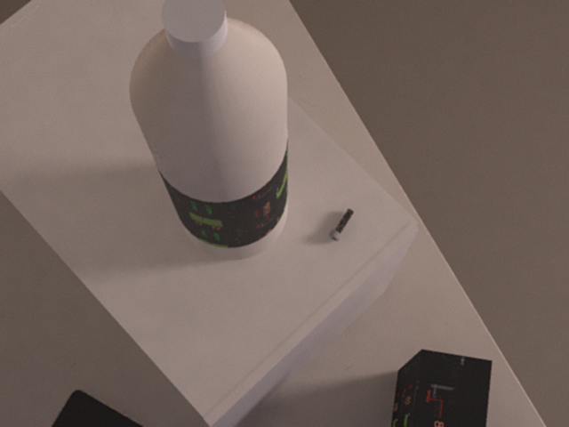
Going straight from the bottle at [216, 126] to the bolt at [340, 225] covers 0.258 meters.
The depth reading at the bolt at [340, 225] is 0.687 meters.
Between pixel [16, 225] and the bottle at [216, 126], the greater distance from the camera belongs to pixel [16, 225].
